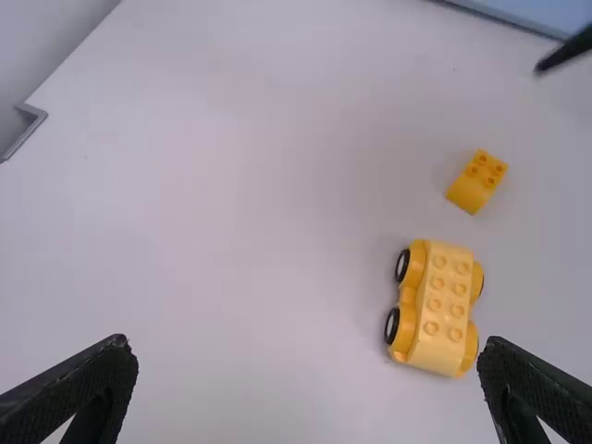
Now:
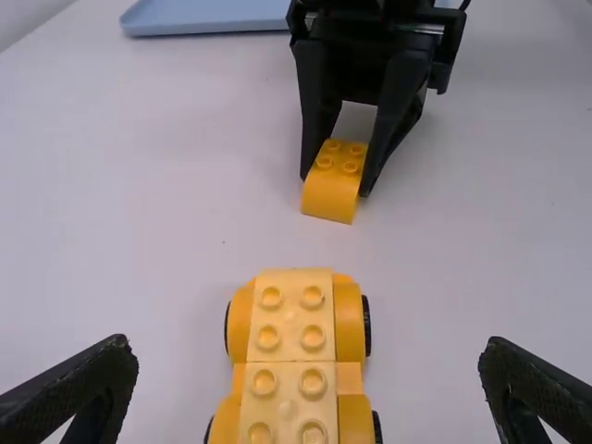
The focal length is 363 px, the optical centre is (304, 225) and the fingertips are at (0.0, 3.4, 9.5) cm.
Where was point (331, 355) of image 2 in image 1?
[468, 300]
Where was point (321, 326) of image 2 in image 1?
[466, 285]
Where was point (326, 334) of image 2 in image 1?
[467, 290]
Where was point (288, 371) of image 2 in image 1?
[447, 302]
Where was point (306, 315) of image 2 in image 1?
[459, 277]
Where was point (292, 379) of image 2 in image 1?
[449, 307]
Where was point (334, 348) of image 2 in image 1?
[469, 297]
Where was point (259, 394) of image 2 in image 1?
[432, 309]
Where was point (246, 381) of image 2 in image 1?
[424, 301]
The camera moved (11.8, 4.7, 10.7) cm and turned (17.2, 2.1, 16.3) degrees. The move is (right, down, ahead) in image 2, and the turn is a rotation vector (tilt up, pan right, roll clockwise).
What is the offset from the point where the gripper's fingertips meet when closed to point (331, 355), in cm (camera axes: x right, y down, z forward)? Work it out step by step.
Same point in image 1: (468, 300)
Lens distortion: small
Corrected for the turn = (468, 300) rotated by (-17.2, -2.1, -16.3) degrees = (498, 367)
Parallax in x = 498 - 331 = 167 px
Pixels from centre = 498 - 304 = 194 px
Depth = (focal length * move right - pixels from centre * move ahead) / parallax = (363 * 11.8 - 194 * 10.7) / 167 = (4283.4 - 2075.8) / 167 = 2207.6 / 167 = 13.2 cm
Right of the camera = (x - centre x) * depth / focal length = (331 - 304) * 13.2 / 363 = 1.0 cm
Down from the camera = (y - centre y) * depth / focal length = (355 - 225) * 13.2 / 363 = 4.7 cm
From the fingertips = (right, down, depth) - fingertips = (1.0, 4.7, 13.2) - (0.0, 3.4, 9.5) = (1.0, 1.3, 3.7) cm
Between the fingers? no
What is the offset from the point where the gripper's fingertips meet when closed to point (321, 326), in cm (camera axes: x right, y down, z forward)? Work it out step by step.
Same point in image 1: (466, 285)
Lens distortion: small
Corrected for the turn = (466, 285) rotated by (-17.2, -2.1, -16.3) degrees = (489, 351)
Parallax in x = 489 - 321 = 168 px
Pixels from centre = 489 - 304 = 185 px
Depth = (focal length * move right - pixels from centre * move ahead) / parallax = (363 * 11.8 - 185 * 10.7) / 168 = (4283.4 - 1979.5) / 168 = 2303.9 / 168 = 13.7 cm
Right of the camera = (x - centre x) * depth / focal length = (321 - 304) * 13.7 / 363 = 0.6 cm
Down from the camera = (y - centre y) * depth / focal length = (326 - 225) * 13.7 / 363 = 3.8 cm
From the fingertips = (right, down, depth) - fingertips = (0.6, 3.8, 13.7) - (0.0, 3.4, 9.5) = (0.6, 0.4, 4.2) cm
Between the fingers? no
